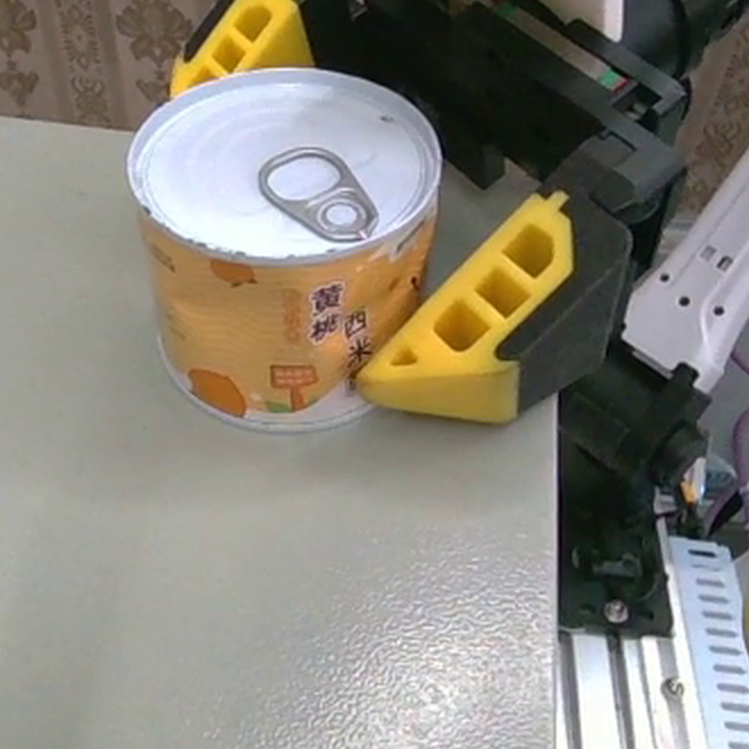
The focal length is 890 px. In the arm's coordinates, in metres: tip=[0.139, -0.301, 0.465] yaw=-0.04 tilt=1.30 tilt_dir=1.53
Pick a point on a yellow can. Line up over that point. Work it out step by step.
Yellow can: at (287, 187)
Where the gripper would land: below the picture
Gap right in the picture ≈ -0.003 m
Gap up in the picture ≈ 0.115 m
Picture right, in the arm's axes = (cos(yaw), sin(yaw)) = (cos(-0.04), sin(-0.04)) = (0.999, -0.040)
Picture up, in the arm's axes = (-sin(yaw), cos(yaw)) = (0.040, 0.999)
Move = gap right * picture right + gap up * picture up = -0.003 * (0.999, -0.040) + 0.115 * (0.040, 0.999) = (0.002, 0.115) m
Goal = tip + move = (0.139, -0.301) + (0.002, 0.115) = (0.141, -0.186) m
Distance to move = sqrt(0.002^2 + 0.115^2) = 0.115 m
Already lined up (within 0.02 m)? 0.115 >= 0.02, so no
